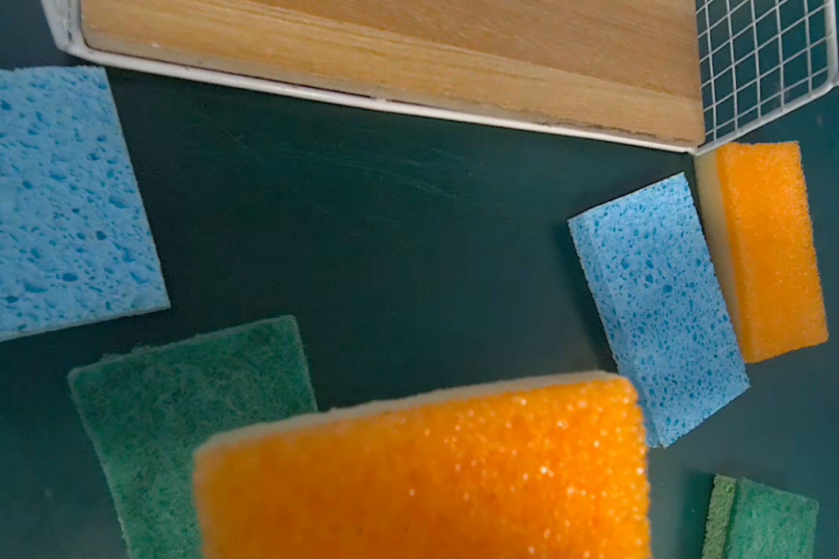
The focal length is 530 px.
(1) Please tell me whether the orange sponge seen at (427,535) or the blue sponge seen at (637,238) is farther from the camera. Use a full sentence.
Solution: As for the orange sponge seen at (427,535) and the blue sponge seen at (637,238), the farther away is the blue sponge.
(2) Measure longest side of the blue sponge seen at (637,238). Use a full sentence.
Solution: Physically, the blue sponge seen at (637,238) is about 118 millimeters in length.
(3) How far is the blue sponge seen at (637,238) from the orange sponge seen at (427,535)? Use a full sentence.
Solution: The distance from the blue sponge seen at (637,238) to the orange sponge seen at (427,535) is 229 millimeters.
